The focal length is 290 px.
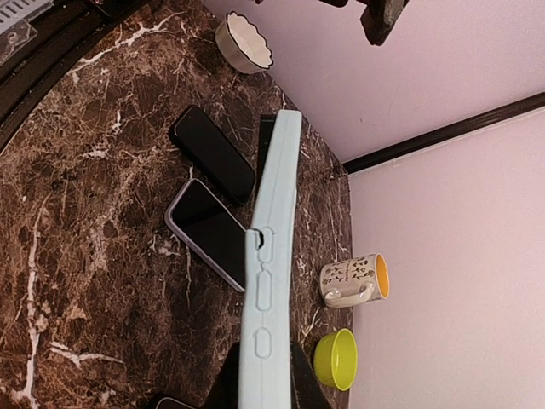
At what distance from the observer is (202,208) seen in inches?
13.44

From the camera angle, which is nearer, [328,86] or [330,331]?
[330,331]

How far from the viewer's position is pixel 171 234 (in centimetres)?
30.9

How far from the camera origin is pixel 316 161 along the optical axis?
695 millimetres

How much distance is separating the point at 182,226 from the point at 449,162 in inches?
29.45

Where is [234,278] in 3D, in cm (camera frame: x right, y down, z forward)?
(-3.7, 9.0, 35.3)

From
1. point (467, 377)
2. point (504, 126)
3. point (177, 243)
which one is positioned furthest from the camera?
point (504, 126)

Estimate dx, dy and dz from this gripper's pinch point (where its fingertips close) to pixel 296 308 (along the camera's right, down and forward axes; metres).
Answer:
(0.053, 0.118, 0.368)

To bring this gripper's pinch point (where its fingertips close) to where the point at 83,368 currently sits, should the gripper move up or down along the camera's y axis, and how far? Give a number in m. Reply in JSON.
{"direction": "down", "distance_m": 0.086}

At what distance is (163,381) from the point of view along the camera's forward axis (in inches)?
9.60

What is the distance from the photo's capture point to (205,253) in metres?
0.33

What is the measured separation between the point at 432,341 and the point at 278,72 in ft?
2.38

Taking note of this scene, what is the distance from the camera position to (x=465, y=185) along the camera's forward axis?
0.65m

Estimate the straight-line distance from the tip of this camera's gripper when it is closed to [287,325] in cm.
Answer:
3.5

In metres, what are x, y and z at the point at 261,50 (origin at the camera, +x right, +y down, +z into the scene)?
(-0.006, -0.325, 0.558)

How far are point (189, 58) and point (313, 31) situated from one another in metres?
0.32

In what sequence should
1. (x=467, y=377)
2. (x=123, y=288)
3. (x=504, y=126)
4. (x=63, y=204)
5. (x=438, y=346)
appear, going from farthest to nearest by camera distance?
(x=504, y=126) → (x=438, y=346) → (x=467, y=377) → (x=123, y=288) → (x=63, y=204)

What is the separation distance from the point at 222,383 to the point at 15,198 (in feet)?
0.76

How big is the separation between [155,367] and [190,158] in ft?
0.81

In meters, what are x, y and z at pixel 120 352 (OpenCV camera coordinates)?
(-0.131, 0.134, 0.221)

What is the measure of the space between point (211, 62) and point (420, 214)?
2.033ft

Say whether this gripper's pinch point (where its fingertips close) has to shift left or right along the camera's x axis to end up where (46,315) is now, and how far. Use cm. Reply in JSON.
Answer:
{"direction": "left", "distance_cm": 17.7}

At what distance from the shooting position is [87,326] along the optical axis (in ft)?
0.67

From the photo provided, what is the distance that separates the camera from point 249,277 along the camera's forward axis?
76 millimetres

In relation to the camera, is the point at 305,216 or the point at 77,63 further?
the point at 305,216

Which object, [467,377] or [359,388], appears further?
[359,388]

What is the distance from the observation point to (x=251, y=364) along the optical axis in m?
0.06
